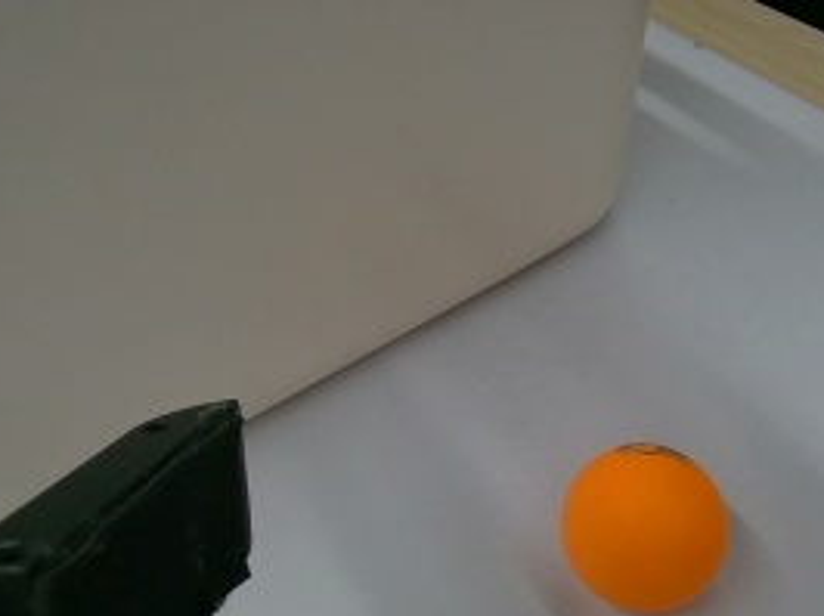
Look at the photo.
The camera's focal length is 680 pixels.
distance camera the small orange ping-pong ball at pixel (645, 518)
15.1 centimetres
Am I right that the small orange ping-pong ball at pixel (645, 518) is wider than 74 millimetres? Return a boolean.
false
